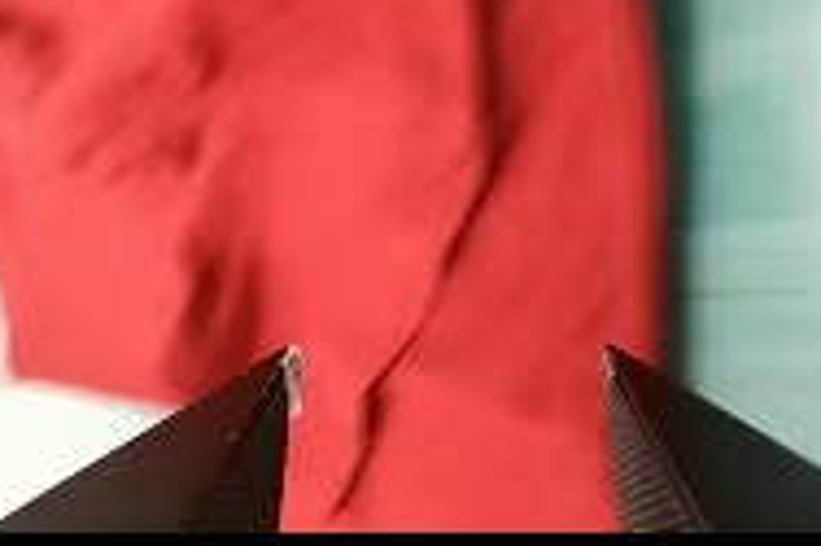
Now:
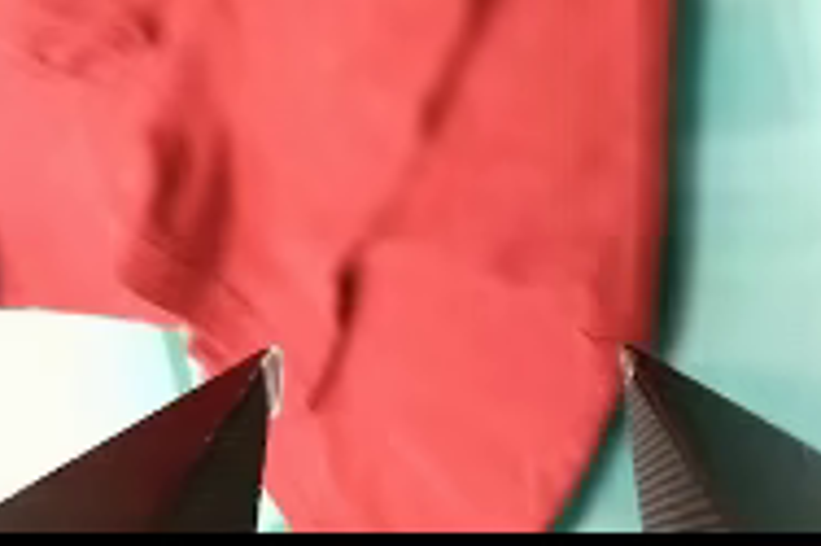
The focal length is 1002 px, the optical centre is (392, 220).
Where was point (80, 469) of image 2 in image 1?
on the gripper
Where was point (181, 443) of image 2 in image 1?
on the gripper
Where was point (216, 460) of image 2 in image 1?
on the gripper
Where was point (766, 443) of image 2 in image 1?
on the gripper
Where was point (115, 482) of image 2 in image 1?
on the gripper
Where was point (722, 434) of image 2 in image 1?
on the gripper
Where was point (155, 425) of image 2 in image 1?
on the gripper
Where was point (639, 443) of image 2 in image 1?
on the gripper
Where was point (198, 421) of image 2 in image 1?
on the gripper
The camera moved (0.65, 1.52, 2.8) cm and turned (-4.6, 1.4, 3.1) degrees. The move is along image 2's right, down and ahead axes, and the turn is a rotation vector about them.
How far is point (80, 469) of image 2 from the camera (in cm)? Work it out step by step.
Same point in image 1: it moves with the camera, so can't triangulate
Estimated depth ≈ 11.7 cm
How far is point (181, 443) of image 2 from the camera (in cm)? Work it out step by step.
Same point in image 1: it moves with the camera, so can't triangulate
Estimated depth ≈ 12.4 cm
